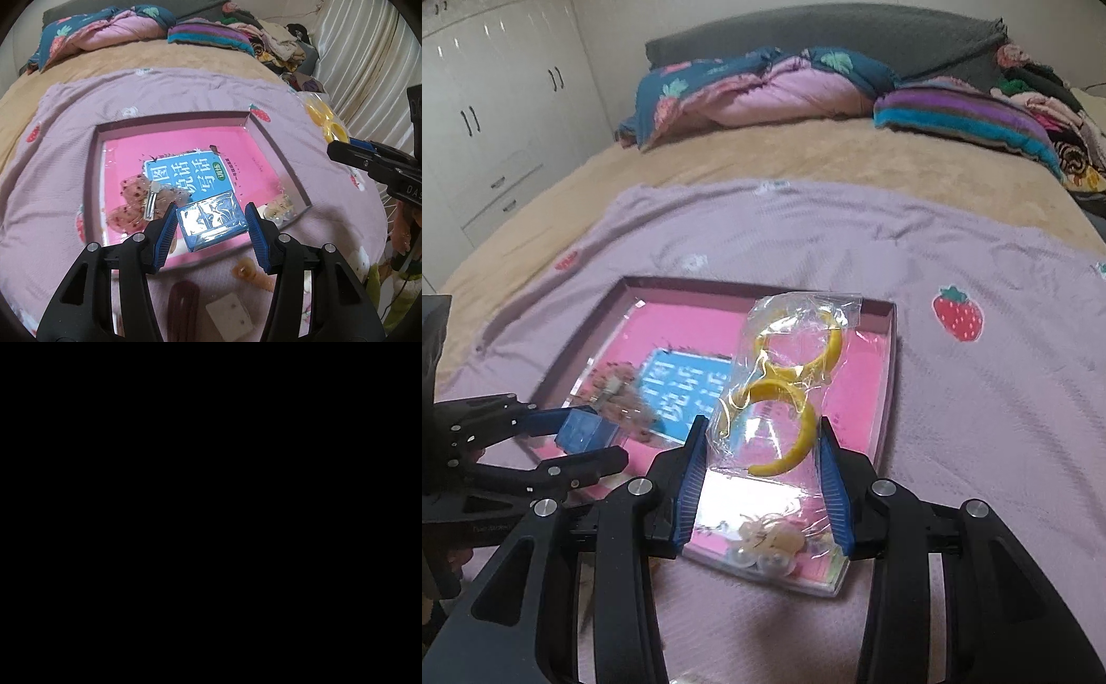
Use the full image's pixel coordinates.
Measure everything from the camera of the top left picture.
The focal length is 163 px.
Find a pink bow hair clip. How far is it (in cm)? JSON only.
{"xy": [140, 202], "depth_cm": 17.2}
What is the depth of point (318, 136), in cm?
40.0
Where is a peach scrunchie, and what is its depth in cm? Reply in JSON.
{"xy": [251, 272], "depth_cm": 15.8}
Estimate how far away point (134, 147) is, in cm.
25.0
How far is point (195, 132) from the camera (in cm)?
29.9
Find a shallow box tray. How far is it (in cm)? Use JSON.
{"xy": [274, 147], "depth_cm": 28.4}
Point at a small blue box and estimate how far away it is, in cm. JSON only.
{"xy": [212, 219], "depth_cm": 9.8}
